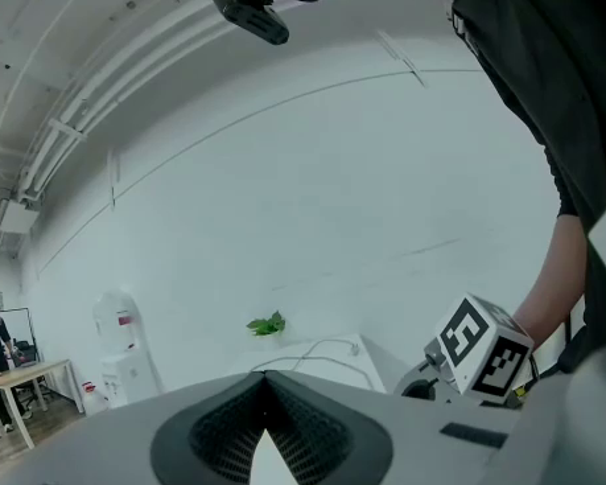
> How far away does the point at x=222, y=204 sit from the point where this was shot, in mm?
The point at x=222, y=204 sits about 1151 mm away.
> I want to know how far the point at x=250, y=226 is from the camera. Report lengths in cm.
The depth is 111.0 cm.
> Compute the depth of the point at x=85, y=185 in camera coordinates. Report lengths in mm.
It's about 1417 mm away.
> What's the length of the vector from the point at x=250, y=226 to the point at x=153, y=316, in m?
I'd say 0.959 m.
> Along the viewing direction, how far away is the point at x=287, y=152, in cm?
The point at x=287, y=152 sits about 115.7 cm away.
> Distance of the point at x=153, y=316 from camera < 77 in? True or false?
True.
